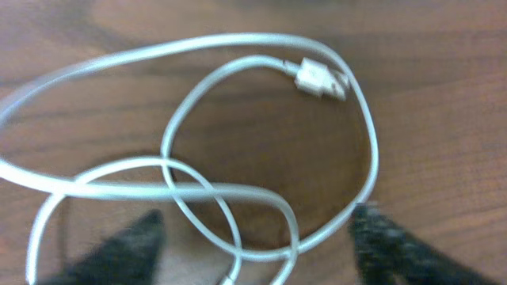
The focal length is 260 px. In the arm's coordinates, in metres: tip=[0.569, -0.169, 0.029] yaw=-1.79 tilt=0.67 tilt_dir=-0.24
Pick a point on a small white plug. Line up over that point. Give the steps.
Small white plug: at (319, 80)
Where the gripper would land: (249, 228)
Offset right in the image ≈ 0.036 m
Offset up in the image ≈ 0.076 m
Image right, in the arm's axes = (cos(yaw), sin(yaw)) = (cos(-1.79), sin(-1.79)) = (-0.217, -0.976)
Image up, in the arm's axes = (-sin(yaw), cos(yaw)) = (0.976, -0.217)
Move = offset right × image right + offset up × image up = 0.036 × (-0.217, -0.976) + 0.076 × (0.976, -0.217) = (0.066, -0.052) m
New position = tip + move = (0.569, -0.169) + (0.066, -0.052) = (0.635, -0.221) m
Distance to move = √(0.066² + (-0.052)²) = 0.084 m
Lined up before the move (within 0.02 m)? 0.084 ≥ 0.02, so no
